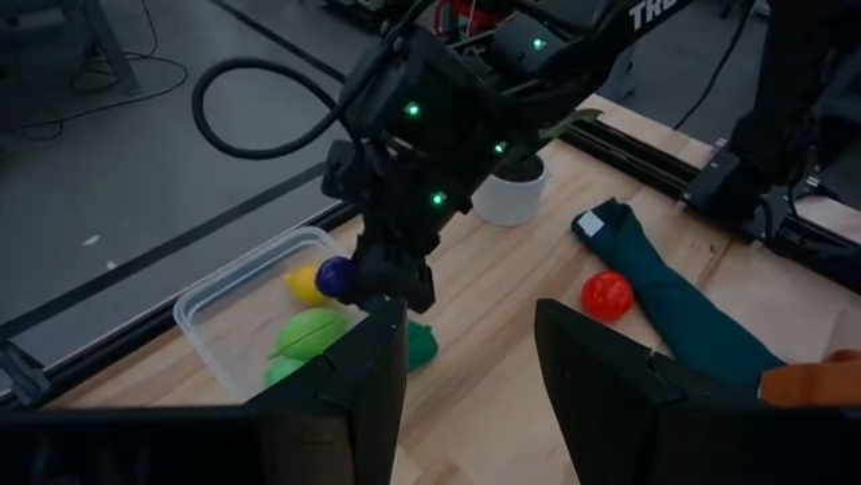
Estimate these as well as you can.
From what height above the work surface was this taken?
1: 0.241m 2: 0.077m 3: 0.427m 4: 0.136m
3
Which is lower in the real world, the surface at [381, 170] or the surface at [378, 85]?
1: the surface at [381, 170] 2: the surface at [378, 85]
1
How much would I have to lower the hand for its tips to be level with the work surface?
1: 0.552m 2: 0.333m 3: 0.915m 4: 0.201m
2
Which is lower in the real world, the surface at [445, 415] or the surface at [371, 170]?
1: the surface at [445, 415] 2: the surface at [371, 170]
1
